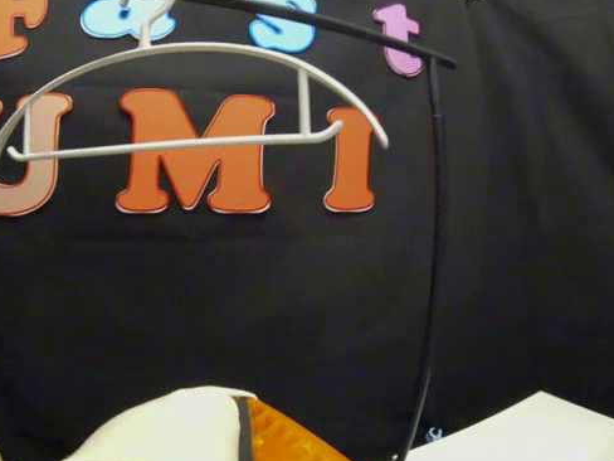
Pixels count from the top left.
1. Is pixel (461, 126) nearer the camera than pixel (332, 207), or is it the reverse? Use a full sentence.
Looking at pixel (461, 126) and pixel (332, 207), the camera sits closer to pixel (332, 207).
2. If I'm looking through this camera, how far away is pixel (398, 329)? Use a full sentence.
Along the camera's viewing axis, pixel (398, 329) is 1.179 metres out.
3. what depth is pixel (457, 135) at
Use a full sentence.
The range from the camera to pixel (457, 135) is 1.342 metres.
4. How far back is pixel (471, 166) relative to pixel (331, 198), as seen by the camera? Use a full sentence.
Compared with pixel (331, 198), pixel (471, 166) is farther from the lens by 0.301 metres.
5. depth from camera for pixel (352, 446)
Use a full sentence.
The camera is separated from pixel (352, 446) by 1.143 metres.
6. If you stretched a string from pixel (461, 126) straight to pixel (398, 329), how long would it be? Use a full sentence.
The direct distance between pixel (461, 126) and pixel (398, 329) works out to 0.825 metres.
